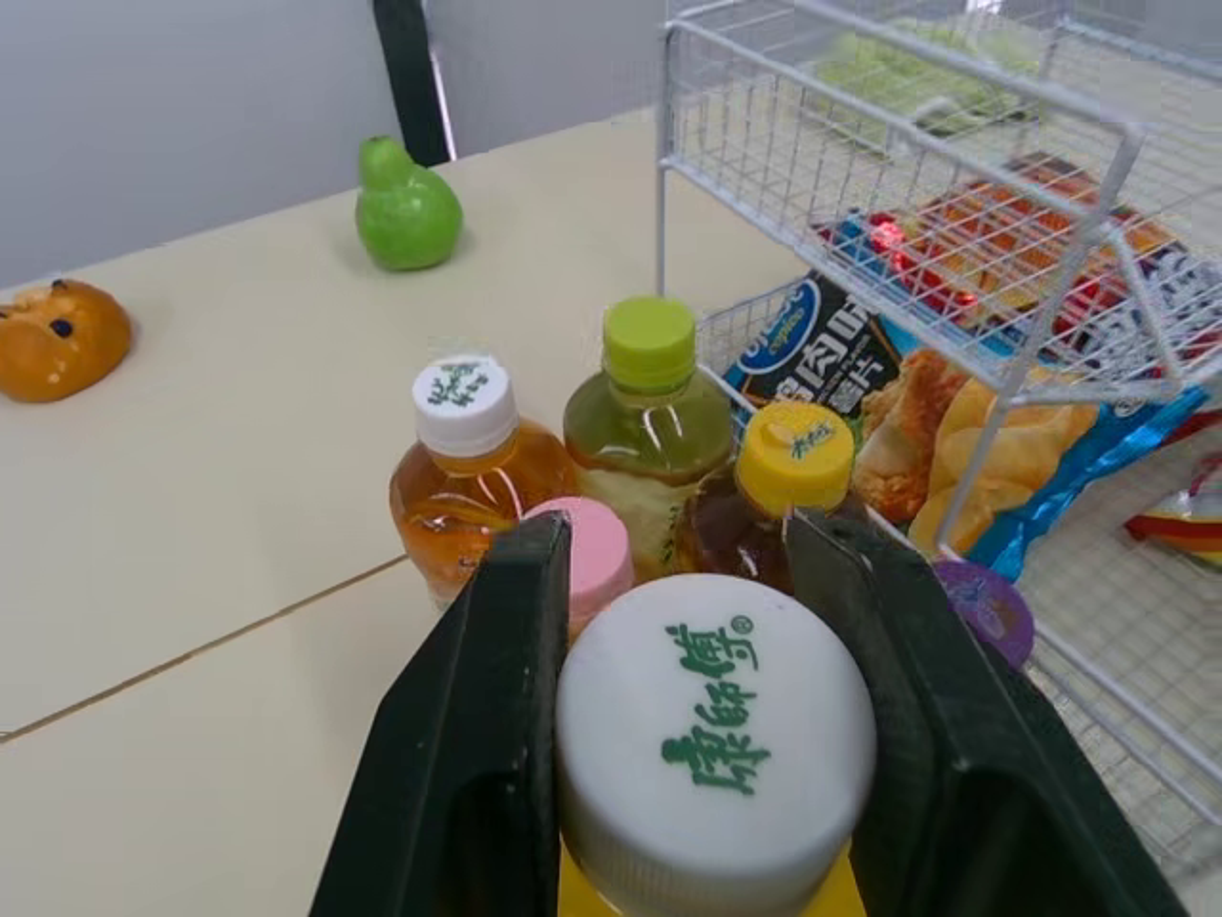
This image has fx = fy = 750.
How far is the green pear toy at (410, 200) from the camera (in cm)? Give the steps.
Actual size ≈ 7.5 cm
Endpoints: (406, 271), (413, 160)
Size in pixels = sqrt((413 - 406)^2 + (271 - 160)^2) = 111 px
Distance = focal length * actual size / size in pixels = 750 * 7.5 / 111 = 50.7 cm
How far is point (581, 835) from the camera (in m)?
0.07
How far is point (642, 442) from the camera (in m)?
0.25
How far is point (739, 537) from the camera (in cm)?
21.9
